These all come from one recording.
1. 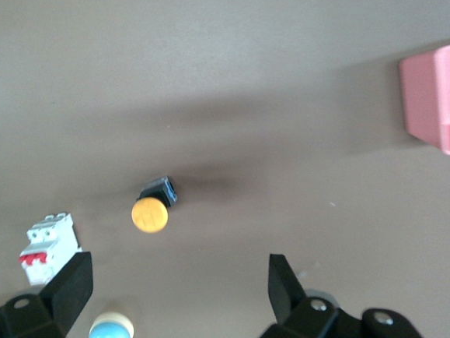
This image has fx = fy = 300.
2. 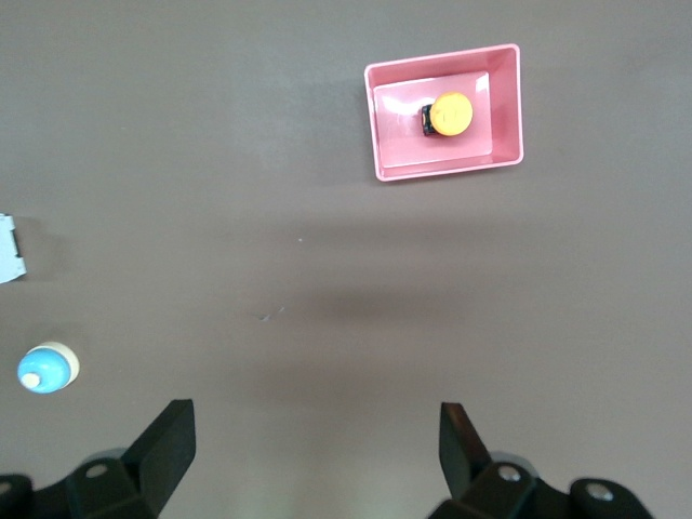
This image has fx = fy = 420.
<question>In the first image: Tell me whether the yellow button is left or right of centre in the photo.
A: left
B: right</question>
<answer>A</answer>
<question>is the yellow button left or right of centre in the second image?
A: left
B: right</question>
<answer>B</answer>
